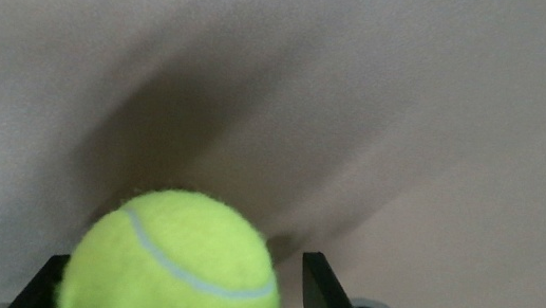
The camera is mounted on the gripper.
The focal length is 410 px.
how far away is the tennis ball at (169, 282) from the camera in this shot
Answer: 0.109m
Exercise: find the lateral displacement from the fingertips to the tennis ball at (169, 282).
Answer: Left by 0.002m
